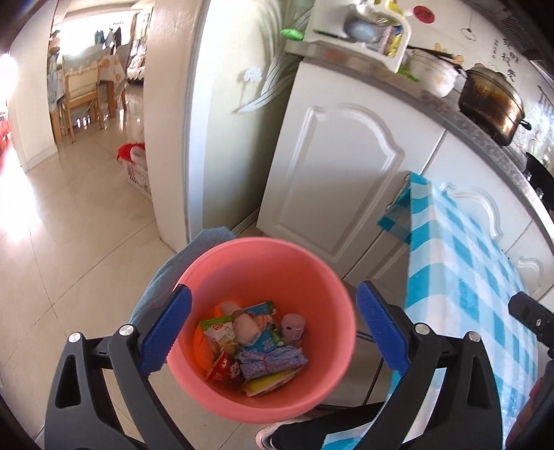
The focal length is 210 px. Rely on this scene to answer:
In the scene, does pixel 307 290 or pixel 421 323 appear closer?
pixel 421 323

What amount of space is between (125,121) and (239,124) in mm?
2036

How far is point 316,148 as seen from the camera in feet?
1.806

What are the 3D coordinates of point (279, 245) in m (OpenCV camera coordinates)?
(0.007, 0.026, 0.282)

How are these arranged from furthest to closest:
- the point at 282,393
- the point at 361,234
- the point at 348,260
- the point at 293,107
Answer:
the point at 348,260
the point at 361,234
the point at 293,107
the point at 282,393

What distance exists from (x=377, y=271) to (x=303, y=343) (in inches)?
18.42

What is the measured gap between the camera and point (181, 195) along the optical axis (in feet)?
1.635

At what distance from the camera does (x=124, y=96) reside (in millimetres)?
1757

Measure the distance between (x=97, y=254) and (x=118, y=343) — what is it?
94.5 cm

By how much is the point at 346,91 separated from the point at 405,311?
0.484 metres

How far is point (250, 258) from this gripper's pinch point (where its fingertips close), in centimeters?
16.2

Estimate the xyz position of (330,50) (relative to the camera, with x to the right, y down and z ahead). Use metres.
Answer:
(0.133, -0.413, 0.360)

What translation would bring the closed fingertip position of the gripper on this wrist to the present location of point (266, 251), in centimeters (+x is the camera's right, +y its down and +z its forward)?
(-0.9, 0.0, 15.7)

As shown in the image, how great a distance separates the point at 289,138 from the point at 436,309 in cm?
54.9

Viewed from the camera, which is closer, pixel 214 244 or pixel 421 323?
pixel 421 323

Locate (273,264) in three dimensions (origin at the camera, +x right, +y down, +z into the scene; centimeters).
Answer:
(0.0, 5.6, 30.3)

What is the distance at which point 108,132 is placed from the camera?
4.746ft

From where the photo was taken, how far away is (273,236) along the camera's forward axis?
0.838 metres

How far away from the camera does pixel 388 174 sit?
48.0 centimetres

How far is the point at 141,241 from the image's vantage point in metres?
0.791

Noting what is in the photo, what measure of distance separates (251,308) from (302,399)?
0.745 ft

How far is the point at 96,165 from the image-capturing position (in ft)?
3.564

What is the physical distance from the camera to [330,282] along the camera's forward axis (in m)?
0.267

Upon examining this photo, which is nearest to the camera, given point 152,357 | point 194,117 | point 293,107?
point 152,357

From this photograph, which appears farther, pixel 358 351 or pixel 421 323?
pixel 358 351

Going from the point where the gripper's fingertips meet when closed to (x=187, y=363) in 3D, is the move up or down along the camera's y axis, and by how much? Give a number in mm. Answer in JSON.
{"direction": "down", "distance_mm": 87}

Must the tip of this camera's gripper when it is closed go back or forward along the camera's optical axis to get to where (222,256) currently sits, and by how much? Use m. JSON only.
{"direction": "forward", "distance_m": 0.128}
